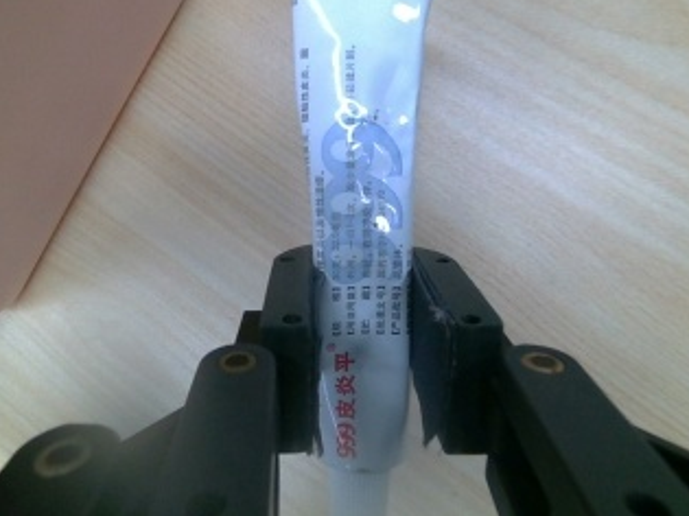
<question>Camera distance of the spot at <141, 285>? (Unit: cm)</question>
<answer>about 15.8cm</answer>
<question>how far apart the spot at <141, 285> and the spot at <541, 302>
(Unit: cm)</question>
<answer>about 12.8cm</answer>
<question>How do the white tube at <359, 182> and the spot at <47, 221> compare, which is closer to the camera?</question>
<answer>the white tube at <359, 182></answer>
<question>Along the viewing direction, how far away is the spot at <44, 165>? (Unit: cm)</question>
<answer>about 12.8cm</answer>
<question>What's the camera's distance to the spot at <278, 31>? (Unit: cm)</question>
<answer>about 14.4cm</answer>
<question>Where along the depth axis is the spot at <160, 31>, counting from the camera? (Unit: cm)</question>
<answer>about 13.9cm</answer>
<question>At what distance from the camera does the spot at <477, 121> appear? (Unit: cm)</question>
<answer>about 14.0cm</answer>
